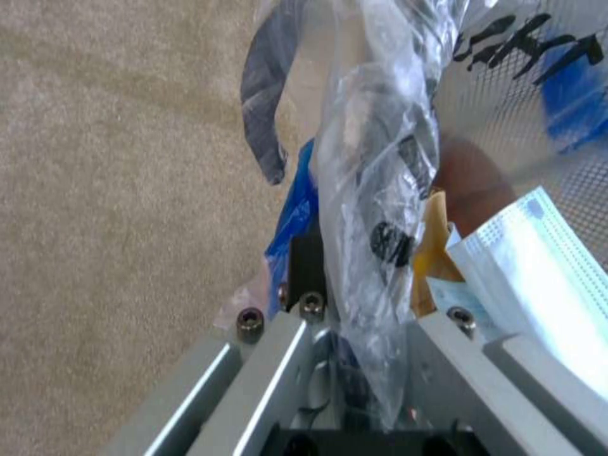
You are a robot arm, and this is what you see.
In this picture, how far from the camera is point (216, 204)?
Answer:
Around 18.8 in.
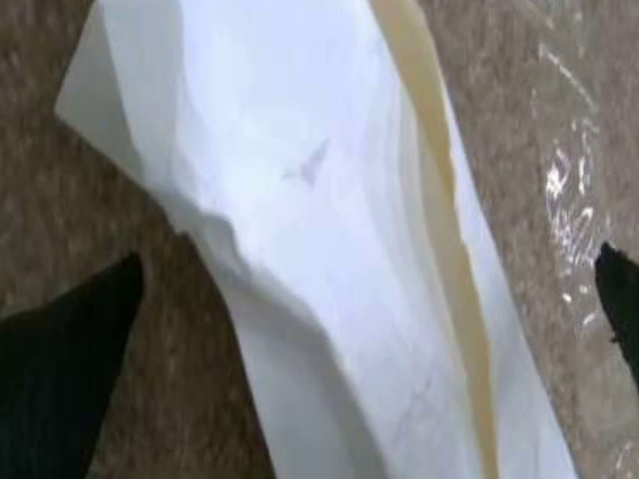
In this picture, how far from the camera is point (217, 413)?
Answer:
Around 5.2 in.
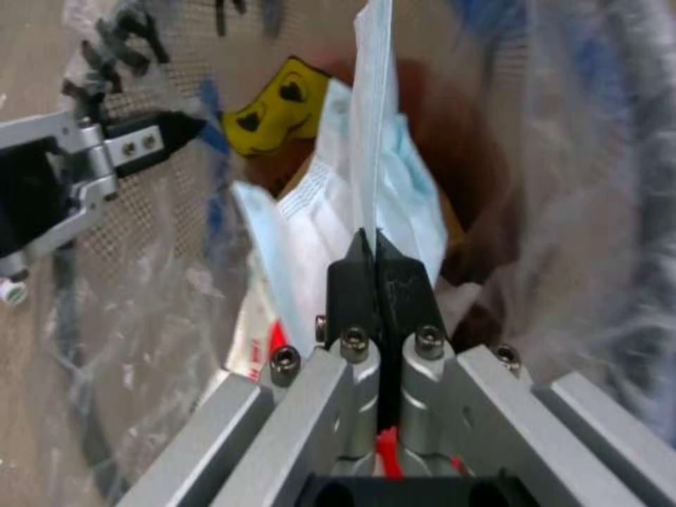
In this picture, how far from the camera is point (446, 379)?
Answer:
Around 3.2 in.
